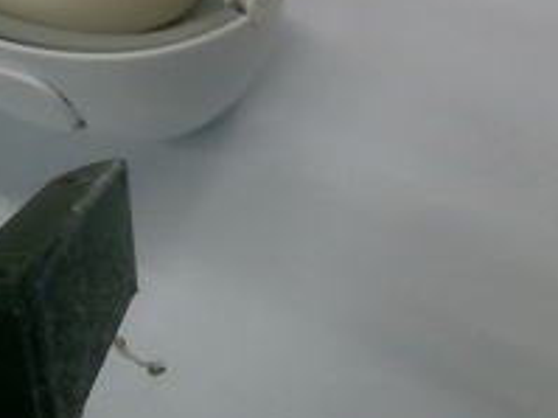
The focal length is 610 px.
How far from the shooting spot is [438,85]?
0.578ft

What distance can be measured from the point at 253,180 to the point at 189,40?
53mm

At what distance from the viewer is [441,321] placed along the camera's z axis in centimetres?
14.9

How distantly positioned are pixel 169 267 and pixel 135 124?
45mm

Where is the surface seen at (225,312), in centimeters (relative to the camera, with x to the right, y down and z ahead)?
(-1.4, 2.7, 16.0)

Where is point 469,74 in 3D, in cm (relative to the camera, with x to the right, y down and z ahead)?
(5.6, -4.0, 17.6)

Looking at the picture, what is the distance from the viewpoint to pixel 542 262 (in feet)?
0.492

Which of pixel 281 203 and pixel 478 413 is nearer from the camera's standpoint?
pixel 478 413

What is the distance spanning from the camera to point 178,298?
0.165 m

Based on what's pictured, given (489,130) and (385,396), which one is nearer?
(385,396)

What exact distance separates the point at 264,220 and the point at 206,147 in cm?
3.1

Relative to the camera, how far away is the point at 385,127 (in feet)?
0.570

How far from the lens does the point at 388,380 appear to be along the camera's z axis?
146mm

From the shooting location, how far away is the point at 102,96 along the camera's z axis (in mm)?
131

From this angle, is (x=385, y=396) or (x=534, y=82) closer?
(x=385, y=396)

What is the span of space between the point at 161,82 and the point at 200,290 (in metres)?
0.058

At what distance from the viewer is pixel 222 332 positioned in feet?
0.520

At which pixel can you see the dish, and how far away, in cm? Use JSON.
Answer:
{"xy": [57, 74], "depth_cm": 12.8}
